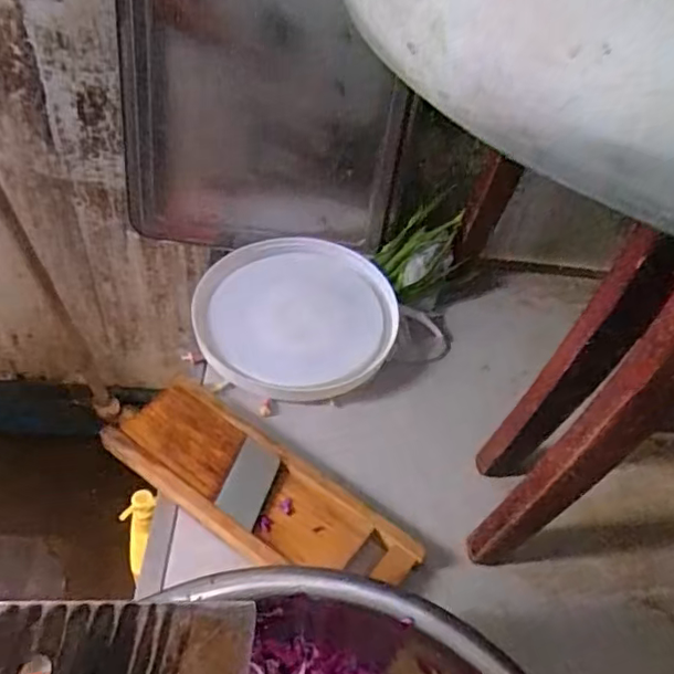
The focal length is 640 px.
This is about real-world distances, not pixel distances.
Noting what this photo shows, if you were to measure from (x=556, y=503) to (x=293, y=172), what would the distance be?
537 millimetres

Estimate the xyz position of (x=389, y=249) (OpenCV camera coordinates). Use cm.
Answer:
(6.7, -11.2, 81.7)

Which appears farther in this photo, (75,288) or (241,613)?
(75,288)

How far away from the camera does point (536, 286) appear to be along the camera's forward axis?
34.90 inches

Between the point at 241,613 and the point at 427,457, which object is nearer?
the point at 241,613

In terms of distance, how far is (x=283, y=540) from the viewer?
560 mm

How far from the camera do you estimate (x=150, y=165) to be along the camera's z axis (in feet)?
2.735

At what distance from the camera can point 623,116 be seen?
0.677ft

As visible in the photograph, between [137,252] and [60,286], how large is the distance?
14.3 centimetres

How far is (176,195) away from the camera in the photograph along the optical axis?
85.6 centimetres

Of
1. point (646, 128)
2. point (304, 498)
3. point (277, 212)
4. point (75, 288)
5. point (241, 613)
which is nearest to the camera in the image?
point (646, 128)

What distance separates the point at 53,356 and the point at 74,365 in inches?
1.41

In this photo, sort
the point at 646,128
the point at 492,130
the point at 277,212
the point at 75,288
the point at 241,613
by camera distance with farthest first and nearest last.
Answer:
the point at 75,288 > the point at 277,212 > the point at 492,130 > the point at 241,613 > the point at 646,128

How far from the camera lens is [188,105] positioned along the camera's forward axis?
0.799 meters

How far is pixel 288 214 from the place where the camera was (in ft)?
2.831

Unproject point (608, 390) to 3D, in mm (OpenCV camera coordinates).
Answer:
(188, 37, 444)

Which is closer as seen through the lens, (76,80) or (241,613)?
(241,613)

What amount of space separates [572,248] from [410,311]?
276mm

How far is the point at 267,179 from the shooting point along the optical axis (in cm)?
85.5

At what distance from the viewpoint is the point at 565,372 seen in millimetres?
537

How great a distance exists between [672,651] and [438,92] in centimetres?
52.6

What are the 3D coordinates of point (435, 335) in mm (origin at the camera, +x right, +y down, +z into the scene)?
(118, -2, 763)

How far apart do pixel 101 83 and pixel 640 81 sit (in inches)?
27.63
